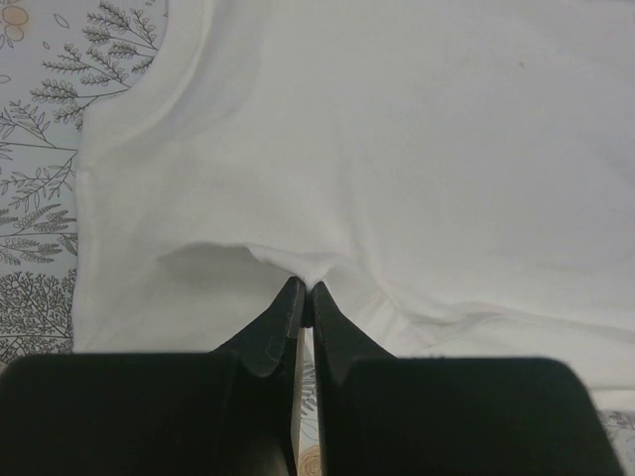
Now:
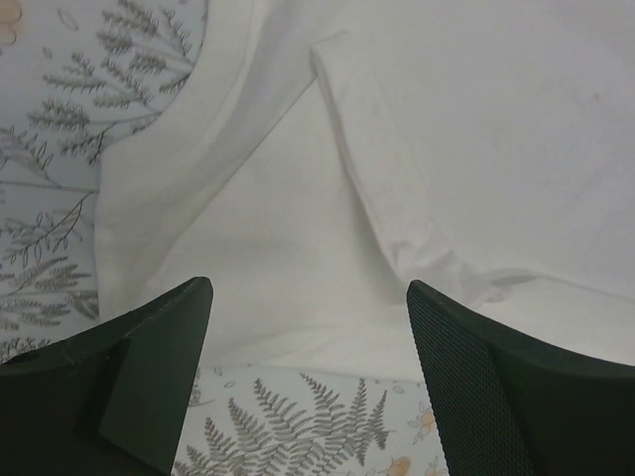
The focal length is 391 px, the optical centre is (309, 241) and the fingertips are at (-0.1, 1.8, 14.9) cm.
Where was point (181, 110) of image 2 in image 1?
[151, 77]
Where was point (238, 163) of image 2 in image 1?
[196, 123]
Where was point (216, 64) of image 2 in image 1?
[176, 49]
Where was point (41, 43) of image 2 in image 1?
[41, 38]
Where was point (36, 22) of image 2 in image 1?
[38, 23]
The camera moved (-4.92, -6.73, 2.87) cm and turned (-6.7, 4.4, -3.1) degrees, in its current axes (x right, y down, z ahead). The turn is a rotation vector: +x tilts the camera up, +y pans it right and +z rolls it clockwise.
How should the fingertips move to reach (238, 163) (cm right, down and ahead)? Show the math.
In image 1: (196, 123)
Lens distortion: small
Corrected for the turn = (196, 123) rotated by (6.7, -4.4, 3.1) degrees = (165, 60)
Disparity in y = 60 - 163 = -103 px
Pixels from centre = 60 - 241 = -181 px
Depth = (focal length * move down - pixels from centre * move ahead) / disparity = (391 * (-6.73) - (-181) * 2.87) / (-103) = (-2631.43 - (-519.47)) / (-103) = -2111.96 / (-103) = 20.5 cm
Right of the camera = (x - centre x) * depth / focal length = (238 - 309) * 20.5 / 391 = -3.7 cm
Down from the camera = (y - centre y) * depth / focal length = (163 - 241) * 20.5 / 391 = -4.1 cm
Offset = (right, down, depth) - fingertips = (-3.7, -4.1, 20.5) - (-0.1, 1.8, 14.9) = (-3.6, -5.9, 5.6) cm
Between the fingers? no
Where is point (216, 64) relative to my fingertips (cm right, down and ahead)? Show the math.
In image 1: (176, 49)
Lens distortion: small
Corrected for the turn = (176, 49) rotated by (6.7, -4.4, 3.1) degrees = (144, -27)
Disparity in y = -27 - 64 = -91 px
Pixels from centre = -27 - 241 = -268 px
Depth = (focal length * move down - pixels from centre * move ahead) / disparity = (391 * (-6.73) - (-268) * 2.87) / (-91) = (-2631.43 - (-769.16)) / (-91) = -1862.27 / (-91) = 20.5 cm
Right of the camera = (x - centre x) * depth / focal length = (216 - 309) * 20.5 / 391 = -4.9 cm
Down from the camera = (y - centre y) * depth / focal length = (64 - 241) * 20.5 / 391 = -9.3 cm
Offset = (right, down, depth) - fingertips = (-4.9, -9.3, 20.5) - (-0.1, 1.8, 14.9) = (-4.8, -11.1, 5.6) cm
Between the fingers? no
